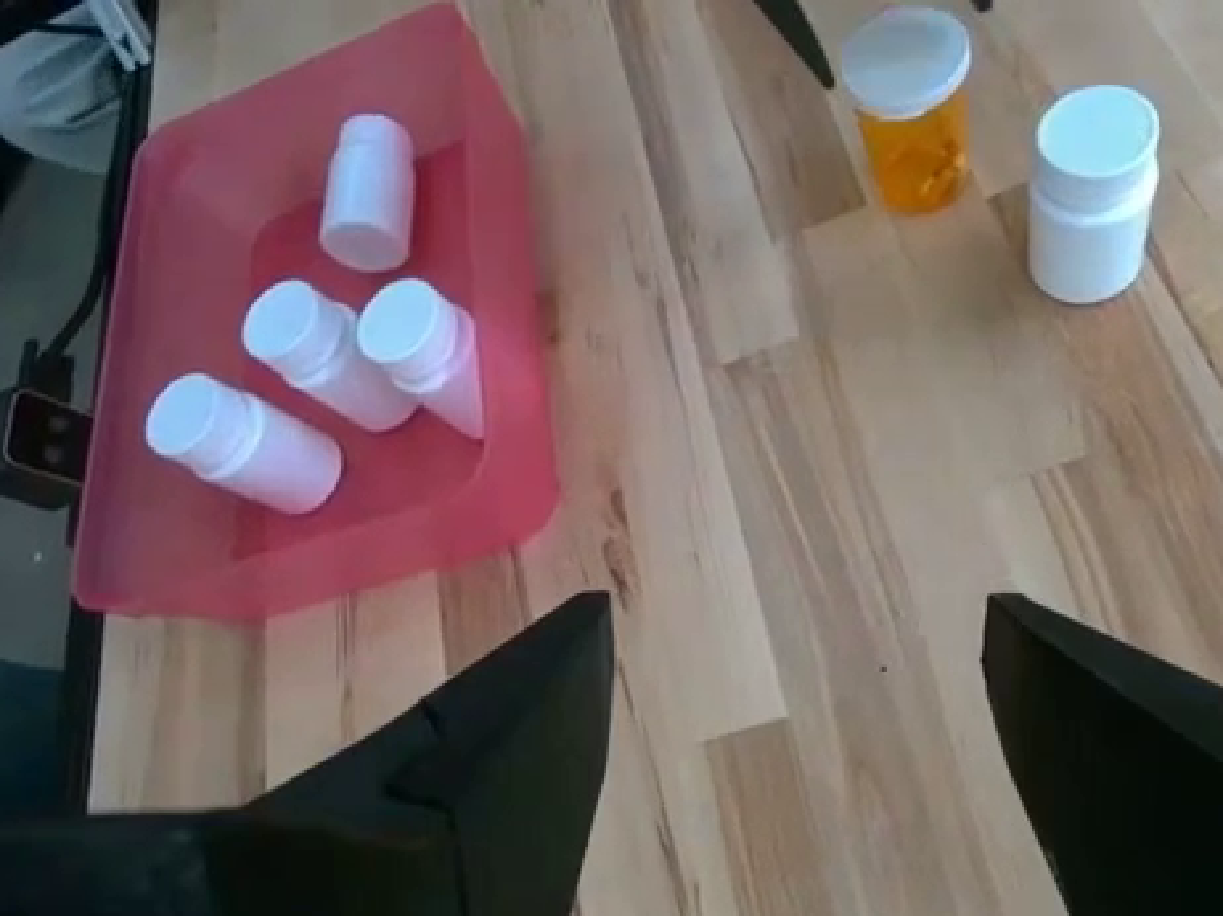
Is the white bottle at (1099, 128)'s width under 1 inch? Reply YES or NO. NO
What does the white bottle at (1099, 128) measure lengthwise (inches)? Digits only. 2.9
How far from the camera would you say the white cap at (906, 56) is (inches)? Digits only. 11.9
